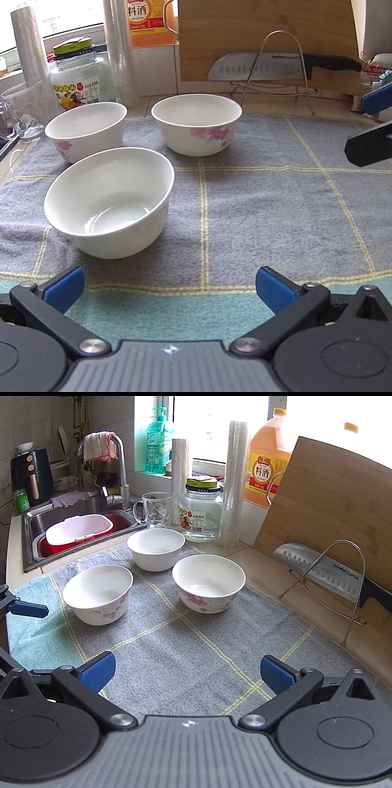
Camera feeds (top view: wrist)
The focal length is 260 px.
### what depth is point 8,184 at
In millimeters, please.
about 315 mm

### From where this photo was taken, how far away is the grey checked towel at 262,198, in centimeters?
about 29 cm

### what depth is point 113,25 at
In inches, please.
about 15 in

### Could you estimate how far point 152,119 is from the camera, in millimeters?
about 436 mm

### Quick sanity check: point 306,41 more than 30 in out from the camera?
no

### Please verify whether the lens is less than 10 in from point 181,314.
yes

